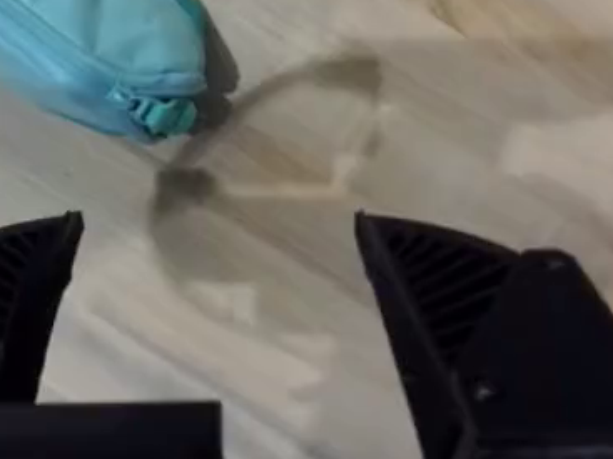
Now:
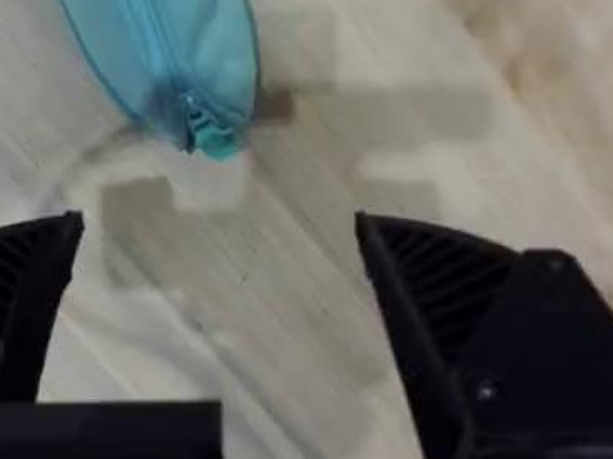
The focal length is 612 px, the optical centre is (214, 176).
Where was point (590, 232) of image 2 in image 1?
[606, 152]
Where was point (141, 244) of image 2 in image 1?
[118, 305]
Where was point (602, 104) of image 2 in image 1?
[563, 1]
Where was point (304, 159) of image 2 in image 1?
[246, 172]
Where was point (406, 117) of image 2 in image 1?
[338, 93]
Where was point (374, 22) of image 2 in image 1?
[267, 6]
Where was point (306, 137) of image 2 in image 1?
[240, 149]
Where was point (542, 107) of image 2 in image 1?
[490, 30]
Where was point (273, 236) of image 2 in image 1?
[243, 260]
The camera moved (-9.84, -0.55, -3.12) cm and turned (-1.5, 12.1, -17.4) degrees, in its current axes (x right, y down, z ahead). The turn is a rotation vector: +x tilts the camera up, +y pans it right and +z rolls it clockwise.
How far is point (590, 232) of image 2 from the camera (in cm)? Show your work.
Same point in image 1: (606, 152)
Lens distortion: small
Without the rotation = (606, 152) rotated by (1.5, -12.1, 17.4) degrees = (438, 228)
Shift in x = 438 - 590 = -152 px
Pixels from centre = 438 - 214 = 224 px
Depth = (focal length * move right - pixels from centre * move ahead) / shift = (612 * (-9.84) - 224 * (-3.12)) / (-152) = (-6022.08 - (-698.88)) / (-152) = -5323.2 / (-152) = 35.0 cm
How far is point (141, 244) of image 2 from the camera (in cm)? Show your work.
Same point in image 1: (118, 305)
Lens distortion: small
Without the rotation = (118, 305) rotated by (1.5, -12.1, 17.4) degrees = (-53, 239)
Shift in x = -53 - 141 = -194 px
Pixels from centre = -53 - 214 = -267 px
Depth = (focal length * move right - pixels from centre * move ahead) / shift = (612 * (-9.84) - (-267) * (-3.12)) / (-194) = (-6022.08 - 833.04) / (-194) = -6855.12 / (-194) = 35.3 cm
